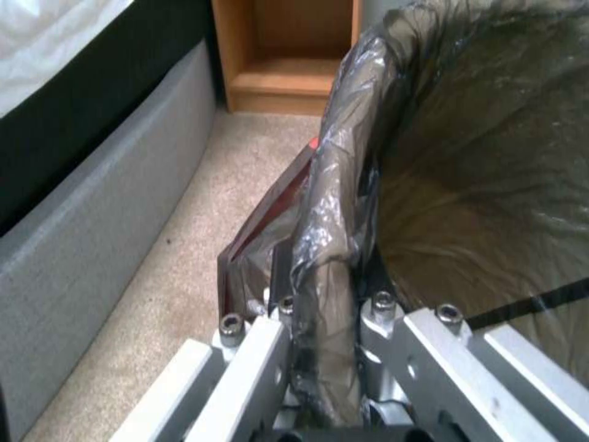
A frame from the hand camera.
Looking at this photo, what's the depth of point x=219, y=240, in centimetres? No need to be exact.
Along the camera's viewing axis, point x=219, y=240 is 66 cm out.
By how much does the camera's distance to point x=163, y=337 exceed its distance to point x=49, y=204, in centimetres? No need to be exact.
Measured from the camera, point x=163, y=337 sits behind point x=49, y=204 by 9 cm.
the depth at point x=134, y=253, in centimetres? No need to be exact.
The estimated depth of point x=134, y=253 from the camera is 60 cm.
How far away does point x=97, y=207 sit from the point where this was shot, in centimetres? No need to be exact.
Point x=97, y=207 has a depth from the camera of 50 cm.
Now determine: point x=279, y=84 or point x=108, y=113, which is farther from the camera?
Of point x=279, y=84 and point x=108, y=113, the one sitting further away is point x=279, y=84.
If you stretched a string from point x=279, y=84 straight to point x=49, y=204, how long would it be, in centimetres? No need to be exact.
Taking depth into account, point x=279, y=84 and point x=49, y=204 are 68 cm apart.
